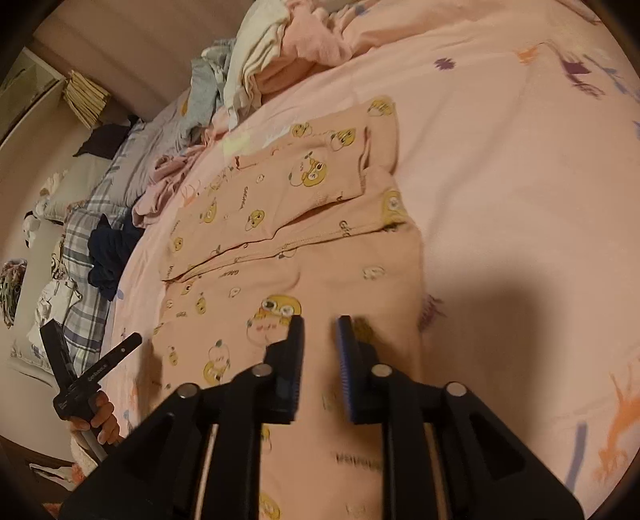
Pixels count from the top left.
depth from camera for the folded garment near [304, 240]
I need it in mm.
about 194 mm

depth of the point at [401, 112]
I need it in mm.
about 199 mm

Who is nearer to the camera, the point at [273, 373] or the point at [116, 239]?
the point at [273, 373]

Work out how far the point at [271, 99] is from the camera's viewpoint. I need it in mm.
about 383 mm

Say the depth of the point at [131, 266]. I need it in mm.
about 499 mm

How far does the camera sit from the point at [336, 370] in mm?
about 138 mm

Is the point at [493, 196] more than 90 mm from where the picture was taken? Answer yes or no.
yes

How far apart, point to point, are the point at [116, 239] and the folded garment near [304, 240] in mm?
about 613 mm

